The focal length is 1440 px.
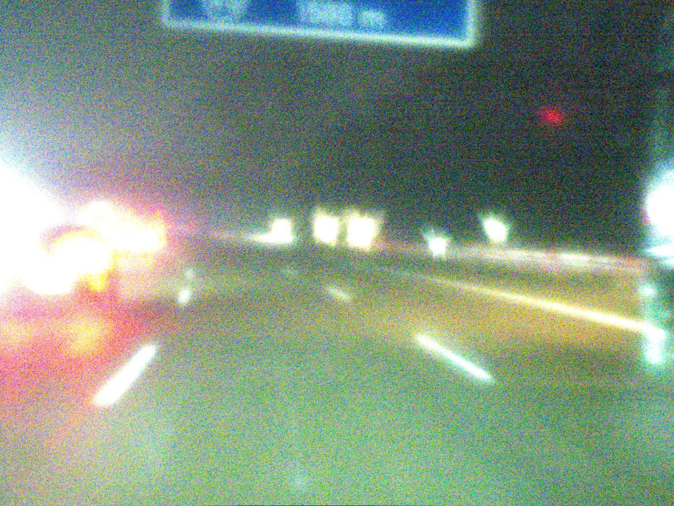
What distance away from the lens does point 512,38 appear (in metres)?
30.0

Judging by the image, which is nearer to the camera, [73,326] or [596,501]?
[596,501]

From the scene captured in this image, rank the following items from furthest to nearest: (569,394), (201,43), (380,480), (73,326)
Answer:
1. (201,43)
2. (73,326)
3. (569,394)
4. (380,480)

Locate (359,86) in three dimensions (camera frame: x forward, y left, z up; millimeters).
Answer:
(30089, -459, 3454)

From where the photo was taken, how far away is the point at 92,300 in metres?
23.9

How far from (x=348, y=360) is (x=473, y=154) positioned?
14362 millimetres

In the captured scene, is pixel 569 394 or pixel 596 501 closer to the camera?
pixel 596 501

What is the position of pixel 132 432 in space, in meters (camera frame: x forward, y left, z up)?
(10.61, 1.51, -1.31)

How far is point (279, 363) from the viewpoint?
16.5 meters

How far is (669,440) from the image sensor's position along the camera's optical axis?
10450 millimetres

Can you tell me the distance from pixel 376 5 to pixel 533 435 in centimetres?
2027

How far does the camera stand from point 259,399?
12870mm

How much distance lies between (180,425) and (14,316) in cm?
1322

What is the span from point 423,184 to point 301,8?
447 centimetres

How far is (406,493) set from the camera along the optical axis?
27.8ft

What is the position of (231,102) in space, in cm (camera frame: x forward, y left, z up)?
(2997, 220, 311)

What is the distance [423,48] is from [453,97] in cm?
120

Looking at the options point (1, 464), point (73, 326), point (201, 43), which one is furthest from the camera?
point (201, 43)

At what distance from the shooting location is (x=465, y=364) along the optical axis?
1700 cm

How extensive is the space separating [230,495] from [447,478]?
1.38 meters

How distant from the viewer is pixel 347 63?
1180 inches

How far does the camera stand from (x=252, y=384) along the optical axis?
14.4 meters
